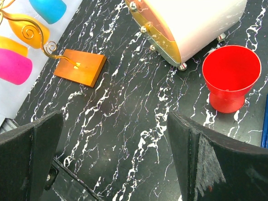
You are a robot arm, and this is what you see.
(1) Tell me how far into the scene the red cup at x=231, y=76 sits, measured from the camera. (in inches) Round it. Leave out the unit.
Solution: 14
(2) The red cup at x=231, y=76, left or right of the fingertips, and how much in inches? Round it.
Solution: right 9
